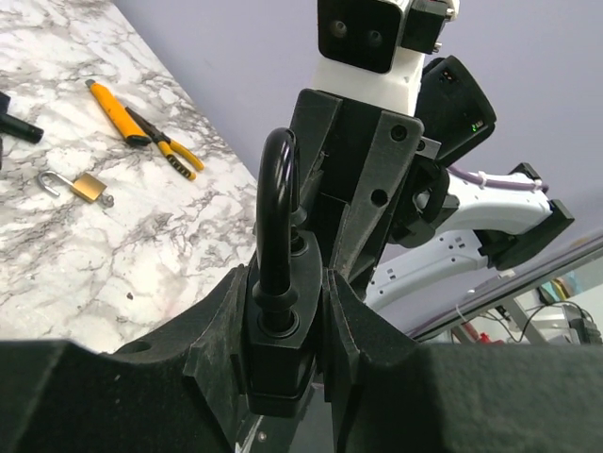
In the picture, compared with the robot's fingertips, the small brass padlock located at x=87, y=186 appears higher.
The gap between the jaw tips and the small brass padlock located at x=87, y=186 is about 43.2 centimeters.
